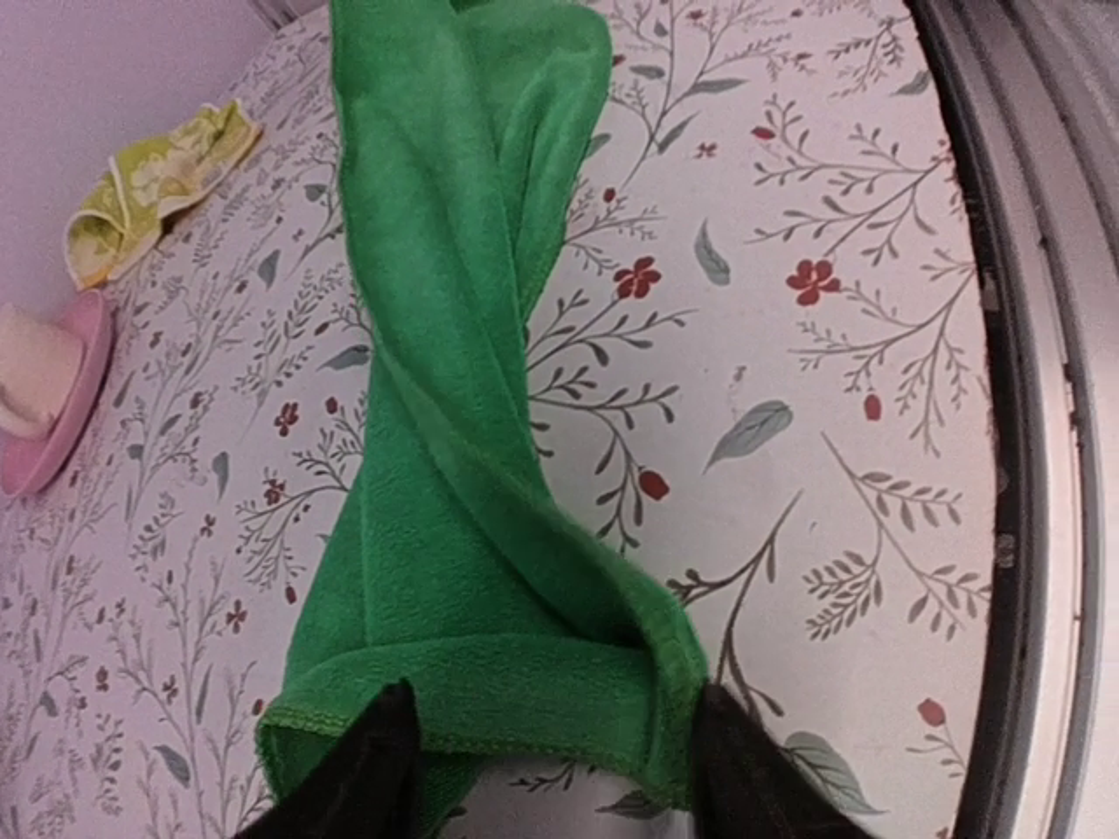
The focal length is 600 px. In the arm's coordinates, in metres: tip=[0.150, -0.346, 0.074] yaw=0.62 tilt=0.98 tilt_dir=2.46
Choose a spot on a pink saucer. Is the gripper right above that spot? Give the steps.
Pink saucer: at (48, 458)
Going straight down, the gripper lands at: (622, 708)
Error right in the image ≈ -0.426 m
Error up in the image ≈ 0.126 m
Image right, in the arm's axes = (cos(yaw), sin(yaw)) = (cos(0.62), sin(0.62)) = (0.814, 0.581)
Image up, in the arm's axes = (-sin(yaw), cos(yaw)) = (-0.581, 0.814)
Move = error right × image right + error up × image up = -0.426 × (0.814, 0.581) + 0.126 × (-0.581, 0.814) = (-0.420, -0.145) m
Goal = tip + move = (0.150, -0.346) + (-0.420, -0.145) = (-0.270, -0.491) m
Length of the move = √((-0.420)² + (-0.145)²) = 0.444 m
Lined up (within 0.02 m)? 0.444 ≥ 0.02, so no
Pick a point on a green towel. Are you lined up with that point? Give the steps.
Green towel: at (537, 645)
Going straight down, the gripper lands at: (622, 708)
Error right in the image ≈ -0.021 m
Error up in the image ≈ 0.017 m
Image right, in the arm's axes = (cos(yaw), sin(yaw)) = (cos(0.62), sin(0.62)) = (0.814, 0.581)
Image up, in the arm's axes = (-sin(yaw), cos(yaw)) = (-0.581, 0.814)
Move = error right × image right + error up × image up = -0.021 × (0.814, 0.581) + 0.017 × (-0.581, 0.814) = (-0.027, 0.002) m
Goal = tip + move = (0.150, -0.346) + (-0.027, 0.002) = (0.123, -0.344) m
Length of the move = √((-0.027)² + 0.002²) = 0.027 m
Lined up (within 0.02 m)? 0.027 ≥ 0.02, so no
